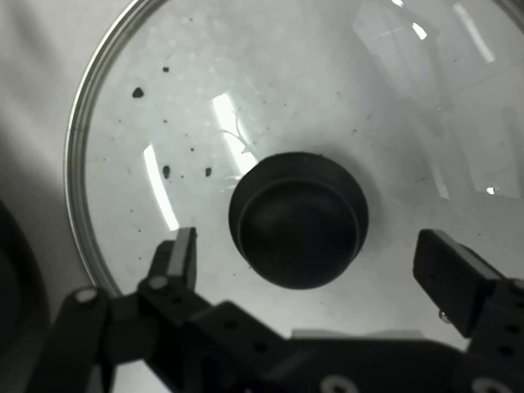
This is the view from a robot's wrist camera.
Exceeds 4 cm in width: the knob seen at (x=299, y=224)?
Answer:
Yep.
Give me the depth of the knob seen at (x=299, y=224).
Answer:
I'd estimate 16 cm.
